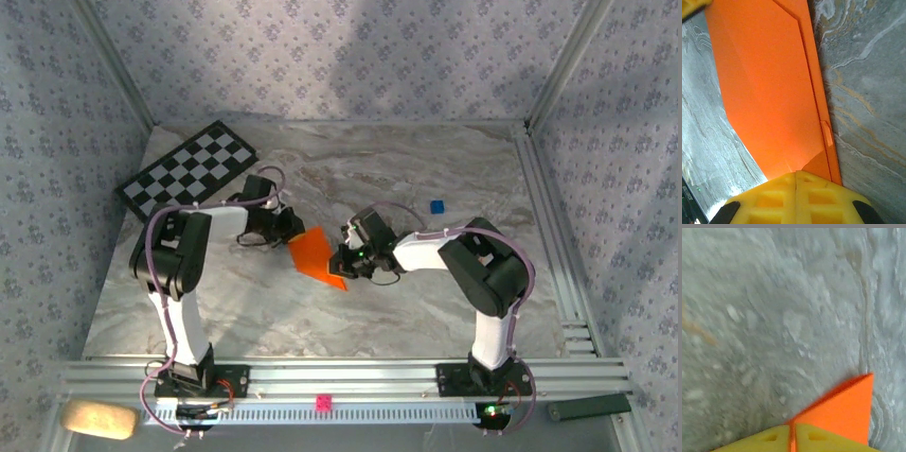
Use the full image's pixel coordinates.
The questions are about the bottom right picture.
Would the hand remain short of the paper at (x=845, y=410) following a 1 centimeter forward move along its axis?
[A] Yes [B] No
A
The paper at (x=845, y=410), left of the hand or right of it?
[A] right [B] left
A
